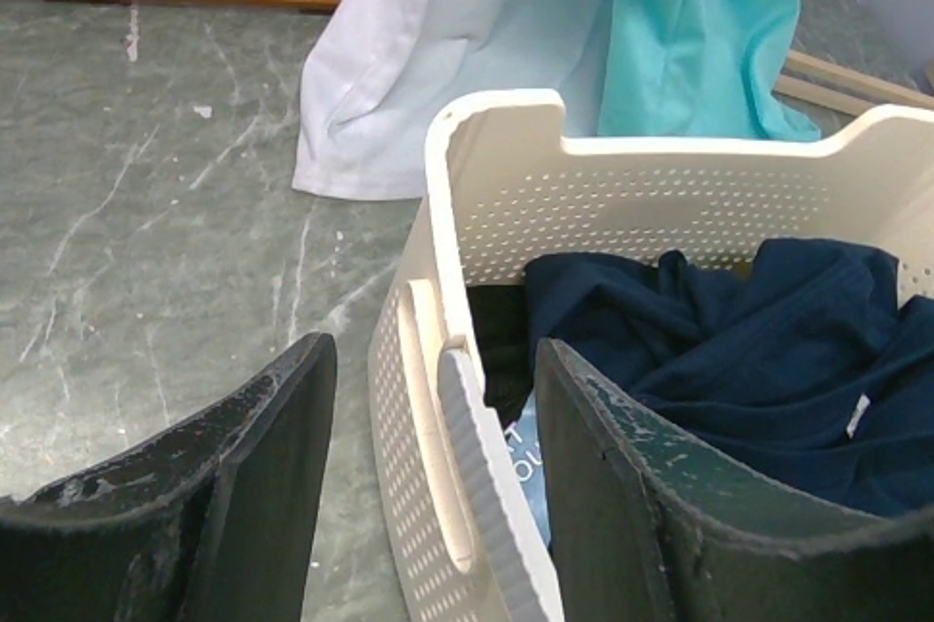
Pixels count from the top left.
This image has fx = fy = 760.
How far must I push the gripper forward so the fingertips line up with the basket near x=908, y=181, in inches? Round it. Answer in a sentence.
In the pointing direction, the distance still to close between the jaws and the basket near x=908, y=181 is 10in.
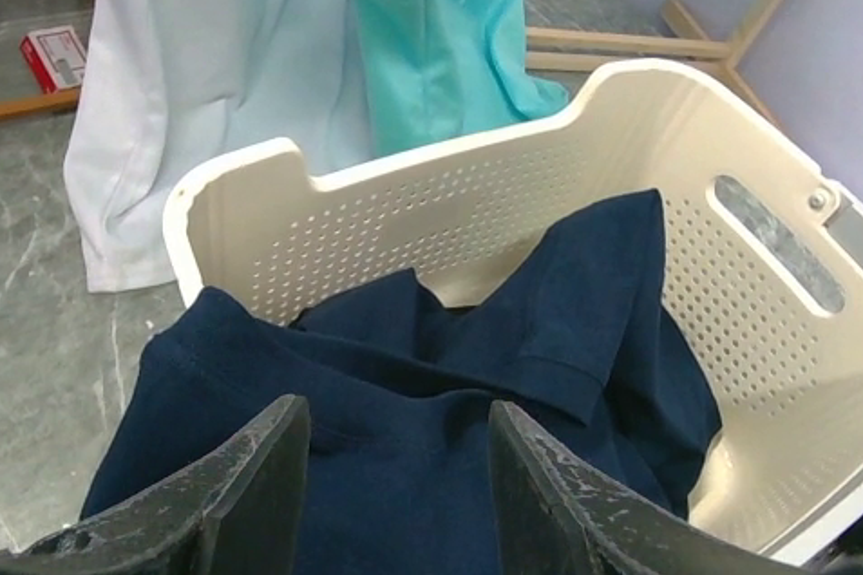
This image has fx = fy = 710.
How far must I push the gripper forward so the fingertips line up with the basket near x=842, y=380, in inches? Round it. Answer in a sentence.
In the pointing direction, the distance still to close between the jaws and the basket near x=842, y=380 is 7in.
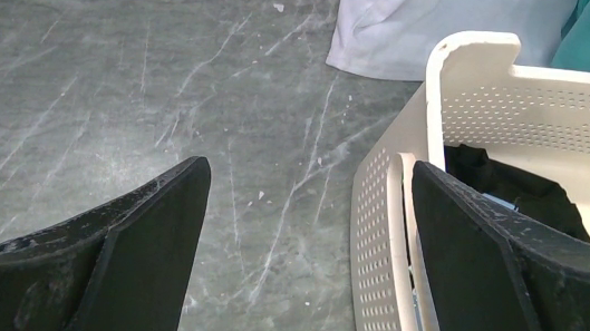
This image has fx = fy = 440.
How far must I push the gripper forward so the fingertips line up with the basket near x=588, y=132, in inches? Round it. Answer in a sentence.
In the pointing direction, the distance still to close between the jaws and the basket near x=588, y=132 is 7in.
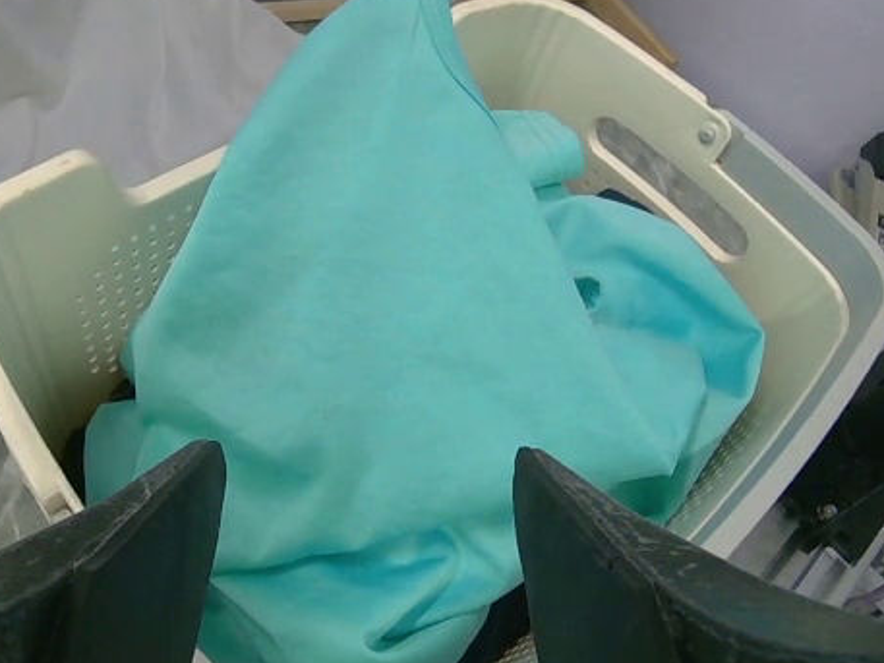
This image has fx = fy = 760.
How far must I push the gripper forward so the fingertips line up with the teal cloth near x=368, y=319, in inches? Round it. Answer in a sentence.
In the pointing direction, the distance still to close between the jaws and the teal cloth near x=368, y=319 is 6in.
